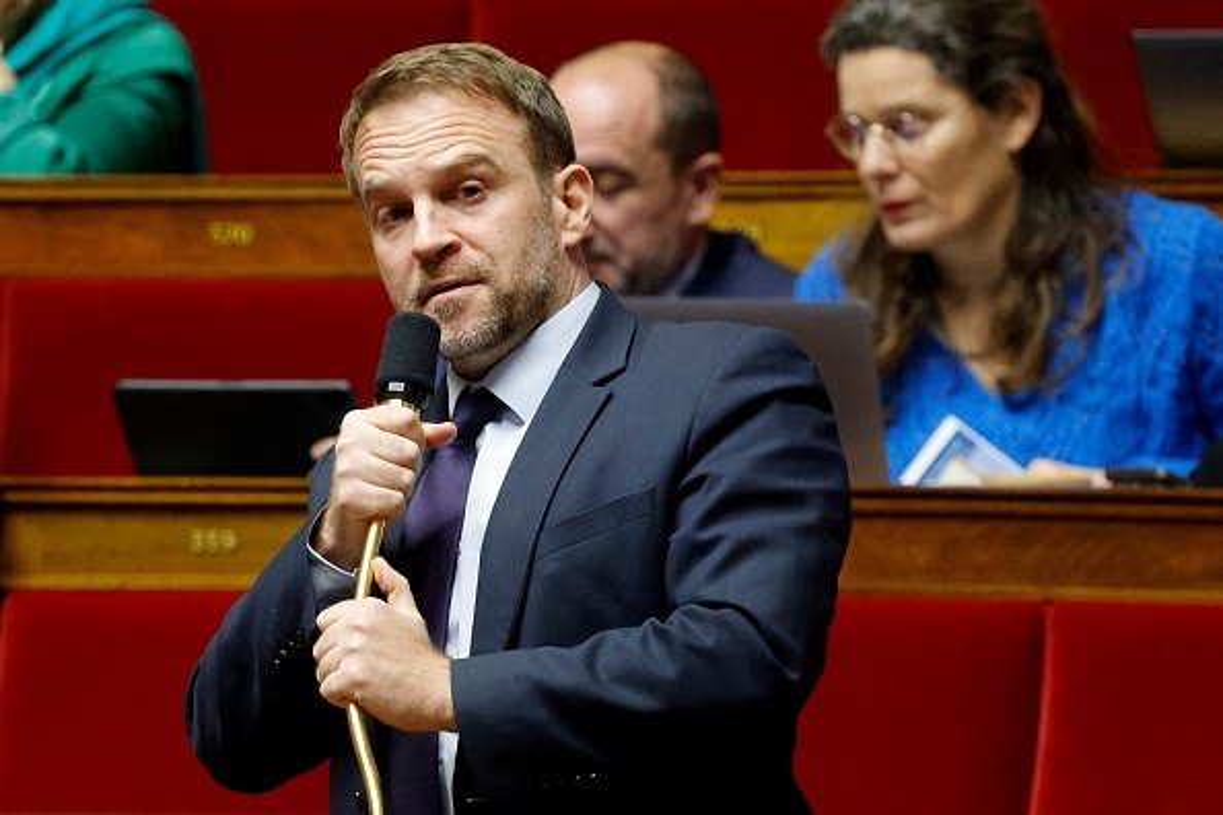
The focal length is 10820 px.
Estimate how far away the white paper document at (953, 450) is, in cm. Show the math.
Endpoints: (902, 471), (1024, 470)
True span ~ 10.0 cm
Span in the image = sqrt((1024 - 902)**2 + (471 - 470)**2) = 122 px
Depth = focal length * true span / span in the image = 10820 * 10.0 / 122 = 886.9 cm
